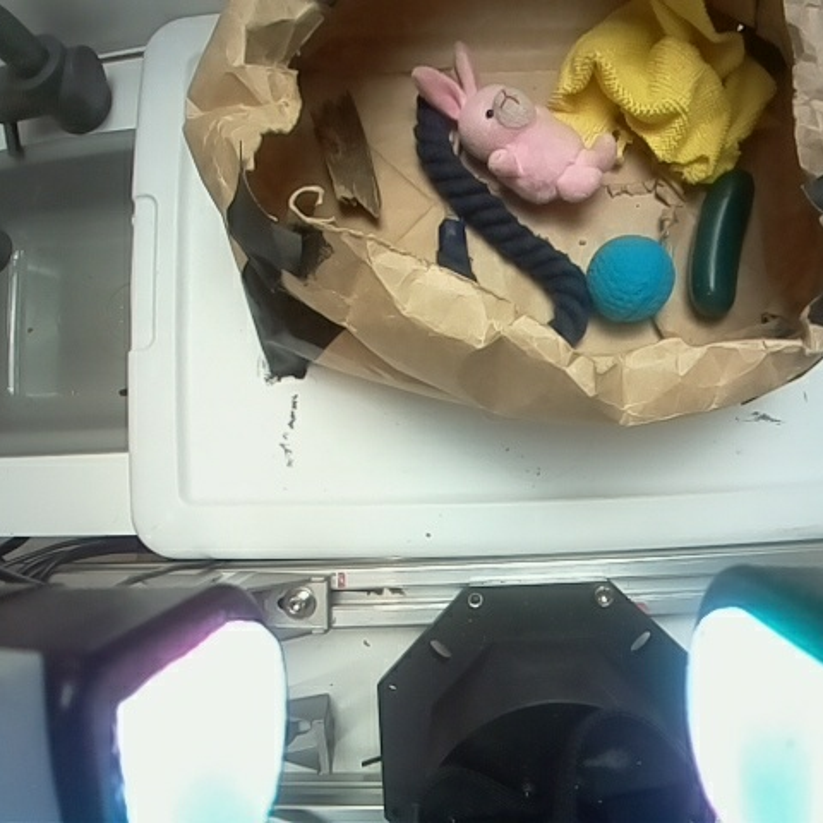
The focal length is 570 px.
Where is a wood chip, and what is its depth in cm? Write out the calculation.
Location: (350, 156)
Edges: (325, 166), (368, 154)
Size in the image = √((368 - 325)² + (166 - 154)²) = 45 px
Actual size ≈ 2.3 cm
Distance from the camera = focal length × actual size / size in the image = 570 × 2.3 / 45 = 29.1 cm
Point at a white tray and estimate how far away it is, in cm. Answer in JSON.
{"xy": [511, 498], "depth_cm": 27.9}
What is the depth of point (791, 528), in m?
0.276
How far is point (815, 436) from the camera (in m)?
0.279
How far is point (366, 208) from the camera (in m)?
0.275
